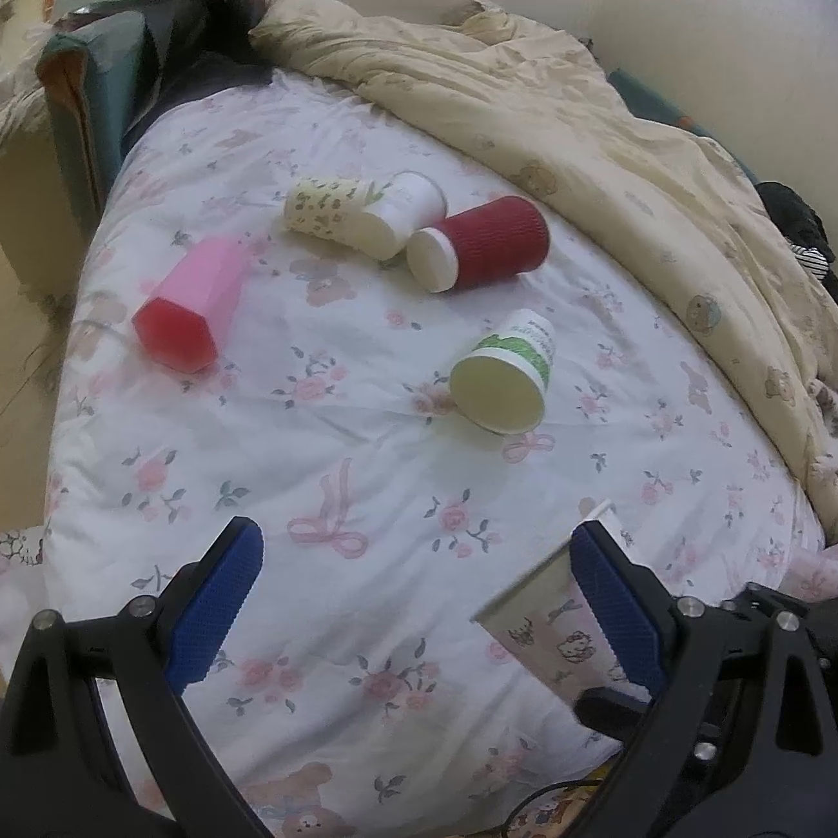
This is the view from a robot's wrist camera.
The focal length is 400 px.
Input: Is the white cup at (500, 382) narrow enough to fit between gripper fingers that open to 10 cm?
[A] No [B] Yes
Output: B
Input: which direction does the pink cup at (185, 318) have to move sideways to be centered in the pic?
[A] right [B] left
Output: A
Input: If the robot picked up the pink cup at (185, 318), would it need to carry it left or right to reach the dark red ribbed cup at (489, 242)?
[A] right [B] left
Output: A
Input: Toward which side of the frame must the white cup at (500, 382) be moved to get to the pink cup at (185, 318)? Pick left or right.
[A] right [B] left
Output: B
Input: Using the white cup at (500, 382) as the anchor, which vertical direction in the image is the dark red ribbed cup at (489, 242)? Pick up or down.
[A] down [B] up
Output: B
